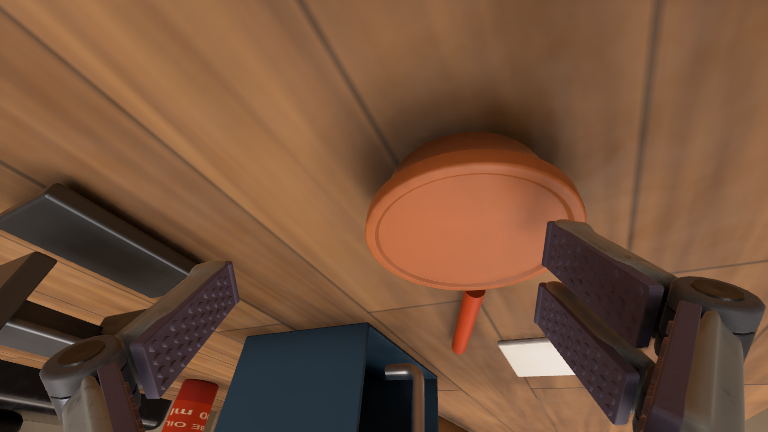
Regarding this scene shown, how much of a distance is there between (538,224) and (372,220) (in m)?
0.077

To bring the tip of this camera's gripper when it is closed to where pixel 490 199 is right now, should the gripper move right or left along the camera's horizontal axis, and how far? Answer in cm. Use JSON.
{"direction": "right", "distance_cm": 4.4}

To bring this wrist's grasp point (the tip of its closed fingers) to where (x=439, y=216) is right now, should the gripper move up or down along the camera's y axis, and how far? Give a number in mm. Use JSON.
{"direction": "up", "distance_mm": 24}

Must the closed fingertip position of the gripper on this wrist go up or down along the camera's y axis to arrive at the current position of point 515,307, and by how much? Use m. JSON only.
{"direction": "down", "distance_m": 0.058}

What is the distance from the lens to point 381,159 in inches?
6.65

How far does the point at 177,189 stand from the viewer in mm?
201

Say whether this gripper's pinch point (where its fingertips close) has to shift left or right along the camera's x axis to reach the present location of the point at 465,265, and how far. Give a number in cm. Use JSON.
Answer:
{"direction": "right", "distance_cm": 4.4}

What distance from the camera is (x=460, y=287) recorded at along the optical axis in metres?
0.197

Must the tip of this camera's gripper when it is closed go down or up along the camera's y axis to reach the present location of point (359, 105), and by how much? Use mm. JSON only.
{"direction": "up", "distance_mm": 74}

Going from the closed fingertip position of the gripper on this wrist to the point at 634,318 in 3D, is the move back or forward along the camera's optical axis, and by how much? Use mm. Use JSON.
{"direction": "back", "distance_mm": 48}

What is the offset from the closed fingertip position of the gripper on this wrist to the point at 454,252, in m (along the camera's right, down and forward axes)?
(0.036, -0.005, 0.043)

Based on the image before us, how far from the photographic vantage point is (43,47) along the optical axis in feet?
0.447

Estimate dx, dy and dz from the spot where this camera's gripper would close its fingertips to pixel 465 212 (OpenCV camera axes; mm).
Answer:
(36, -26, 18)

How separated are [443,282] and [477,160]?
97 mm

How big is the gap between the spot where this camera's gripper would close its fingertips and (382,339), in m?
0.268

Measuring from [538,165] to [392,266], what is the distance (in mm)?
95

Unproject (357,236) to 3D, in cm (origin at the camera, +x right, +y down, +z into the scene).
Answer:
(-1.8, 1.4, 22.4)

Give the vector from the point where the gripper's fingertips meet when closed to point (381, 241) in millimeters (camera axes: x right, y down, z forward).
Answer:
(-3, -11, 40)

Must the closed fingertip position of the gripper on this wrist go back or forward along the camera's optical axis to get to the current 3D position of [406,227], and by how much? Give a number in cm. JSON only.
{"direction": "forward", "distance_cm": 3.0}

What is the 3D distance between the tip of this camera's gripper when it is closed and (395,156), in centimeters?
6.7
